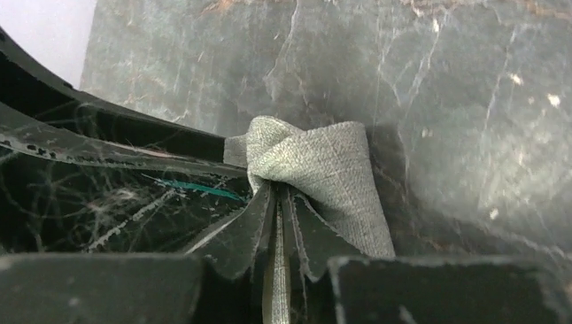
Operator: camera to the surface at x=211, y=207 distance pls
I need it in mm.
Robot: It's 143 mm away.
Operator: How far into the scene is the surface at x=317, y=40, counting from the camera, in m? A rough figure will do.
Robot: Around 0.16 m.
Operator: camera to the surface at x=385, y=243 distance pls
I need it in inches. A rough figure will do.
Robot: I'd say 5 in.
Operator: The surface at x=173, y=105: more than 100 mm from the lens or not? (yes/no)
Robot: Yes.
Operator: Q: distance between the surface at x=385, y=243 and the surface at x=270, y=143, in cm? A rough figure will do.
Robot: Close to 5 cm.
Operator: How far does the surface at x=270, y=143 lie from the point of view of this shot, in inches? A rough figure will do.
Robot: 5 in from the camera.
